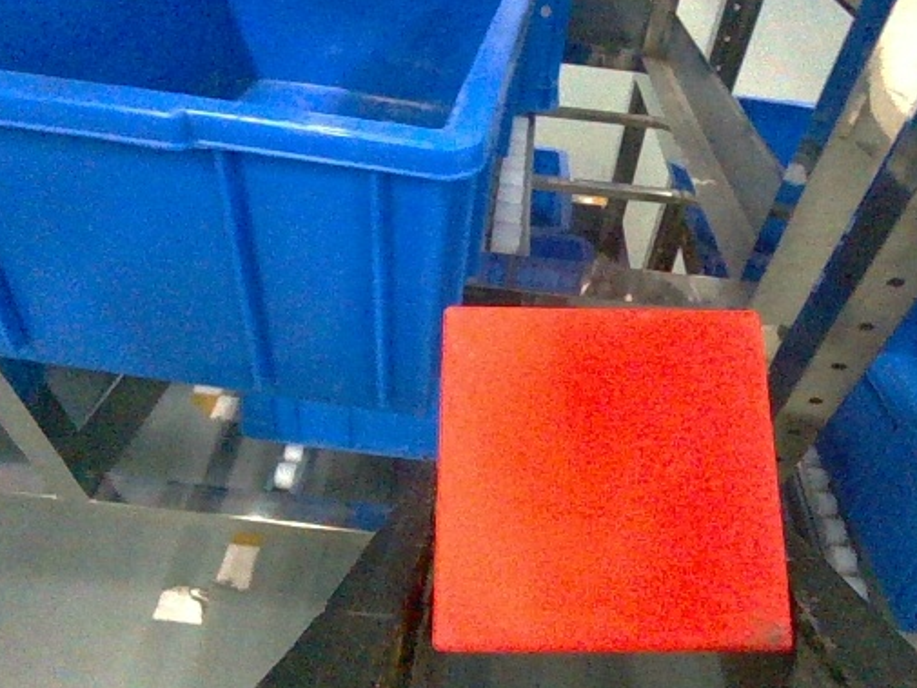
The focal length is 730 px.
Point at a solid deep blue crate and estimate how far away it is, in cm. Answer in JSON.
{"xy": [209, 129], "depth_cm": 27.4}
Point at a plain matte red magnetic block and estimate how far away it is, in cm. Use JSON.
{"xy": [605, 483], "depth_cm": 7.3}
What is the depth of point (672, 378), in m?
0.08
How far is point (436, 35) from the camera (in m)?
0.69
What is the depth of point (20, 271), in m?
0.35
